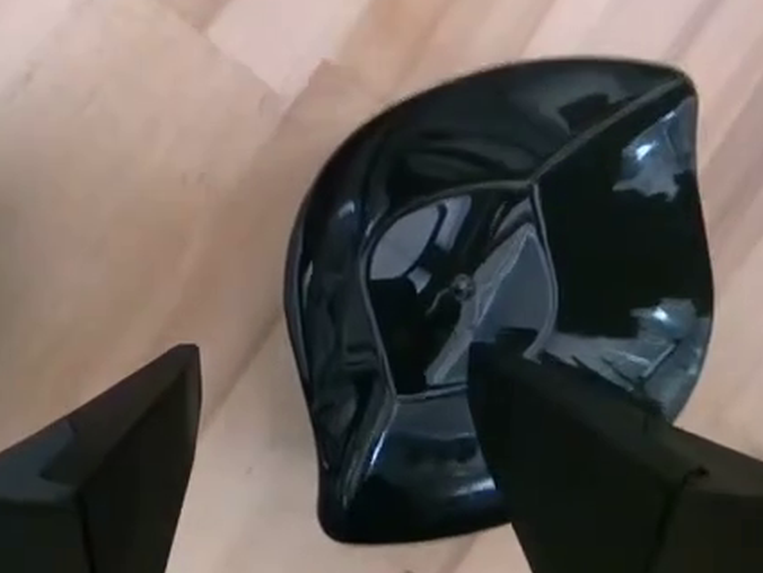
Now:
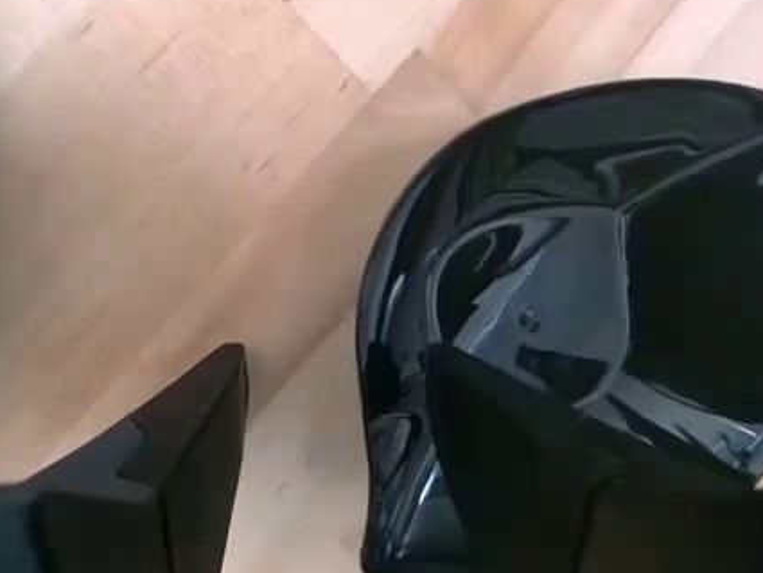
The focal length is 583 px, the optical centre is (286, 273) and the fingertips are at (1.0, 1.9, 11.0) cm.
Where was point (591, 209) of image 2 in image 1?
[504, 182]
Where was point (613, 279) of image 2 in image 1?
[533, 243]
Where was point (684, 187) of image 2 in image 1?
[581, 155]
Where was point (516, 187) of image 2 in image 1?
[426, 172]
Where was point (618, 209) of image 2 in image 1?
[528, 179]
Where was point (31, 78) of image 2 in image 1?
out of view
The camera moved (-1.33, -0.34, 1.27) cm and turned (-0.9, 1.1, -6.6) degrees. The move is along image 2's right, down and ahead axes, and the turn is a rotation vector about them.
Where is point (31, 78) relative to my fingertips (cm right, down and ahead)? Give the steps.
Match in image 1: out of view, so can't triangulate
Estimated depth ≈ 9.6 cm
Right of the camera = (x − centre x) × depth / focal length = (31 − 286) × 9.6 / 583 = -4.2 cm
Down from the camera = (y − centre y) × depth / focal length = (78 − 273) × 9.6 / 583 = -3.2 cm
Offset = (right, down, depth) − fingertips = (-4.2, -3.2, 9.6) − (1.0, 1.9, 11.0) = (-5.2, -5.1, -1.4) cm
Is that point where the fingertips would close? no
